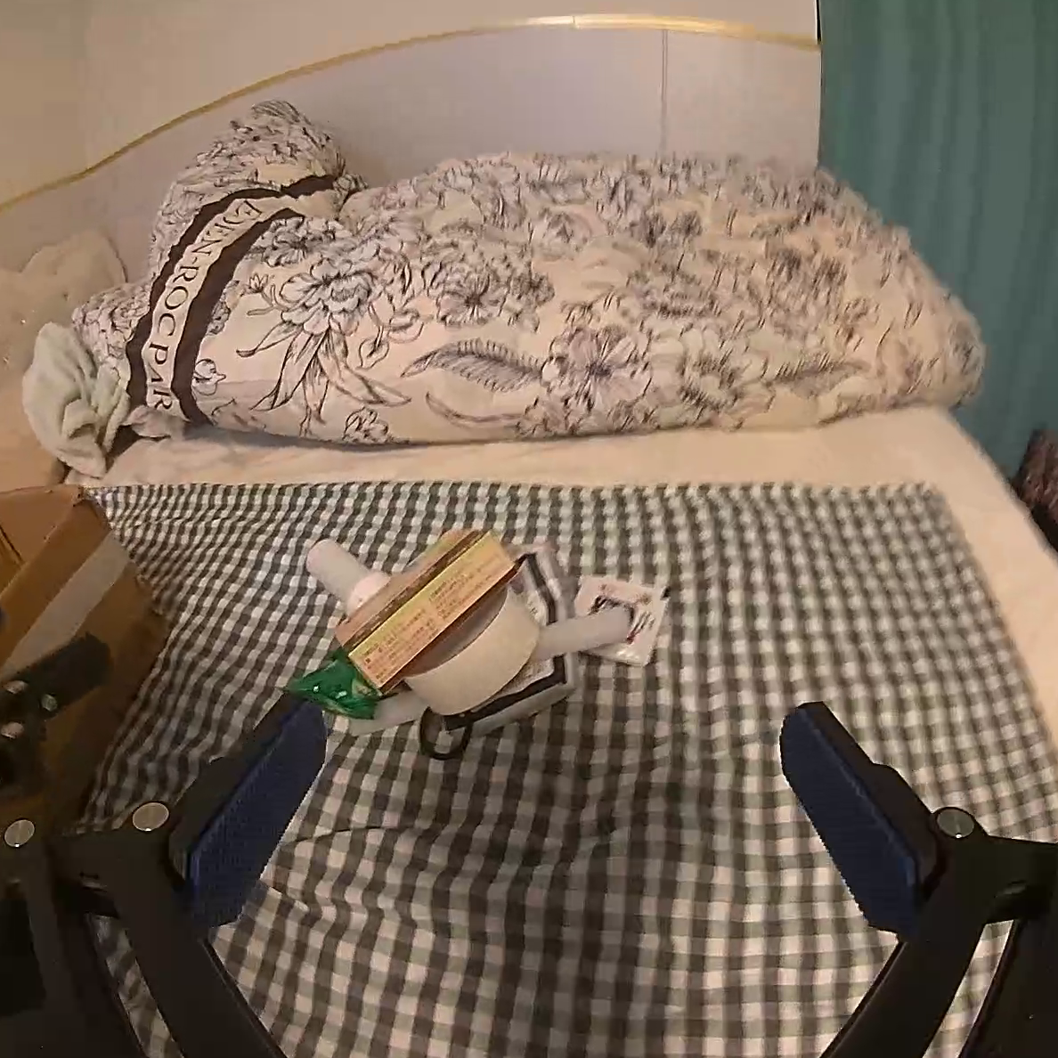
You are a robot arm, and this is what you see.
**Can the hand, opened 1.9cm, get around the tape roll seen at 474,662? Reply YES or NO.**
NO

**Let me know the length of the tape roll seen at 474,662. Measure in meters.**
0.075m

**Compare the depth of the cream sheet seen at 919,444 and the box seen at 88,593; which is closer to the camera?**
The box

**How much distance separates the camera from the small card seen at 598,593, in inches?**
15.3in

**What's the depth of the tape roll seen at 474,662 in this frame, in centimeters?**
27.2cm

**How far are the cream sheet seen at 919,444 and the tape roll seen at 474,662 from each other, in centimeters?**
54.0cm

